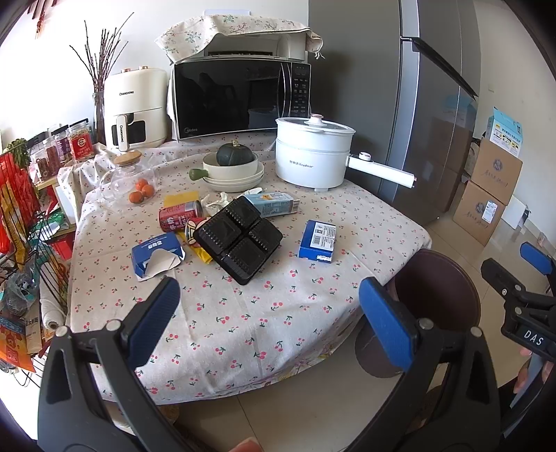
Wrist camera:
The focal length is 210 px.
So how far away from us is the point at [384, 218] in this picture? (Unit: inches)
18.8 inches
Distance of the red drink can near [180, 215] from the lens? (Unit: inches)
15.2 inches
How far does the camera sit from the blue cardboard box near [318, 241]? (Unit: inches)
14.2 inches
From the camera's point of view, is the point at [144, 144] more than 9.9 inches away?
yes
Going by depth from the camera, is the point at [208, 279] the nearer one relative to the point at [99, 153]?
yes
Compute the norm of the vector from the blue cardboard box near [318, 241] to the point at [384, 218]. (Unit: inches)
9.4 inches
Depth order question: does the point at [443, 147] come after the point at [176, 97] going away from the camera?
yes
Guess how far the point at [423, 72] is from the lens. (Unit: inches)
15.3 inches
